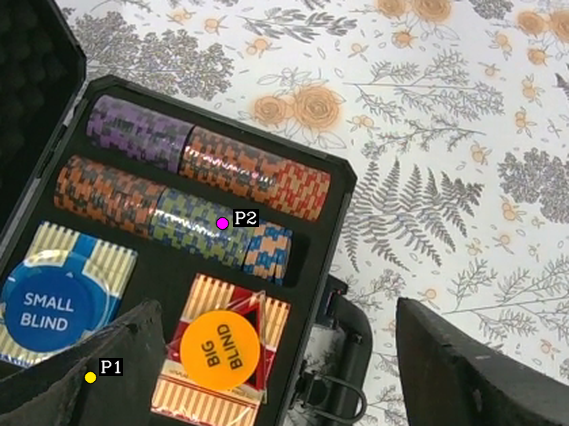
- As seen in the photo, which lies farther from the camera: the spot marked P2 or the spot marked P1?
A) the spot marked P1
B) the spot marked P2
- B
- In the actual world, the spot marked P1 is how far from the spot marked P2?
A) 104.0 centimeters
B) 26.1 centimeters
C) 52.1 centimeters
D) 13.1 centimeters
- B
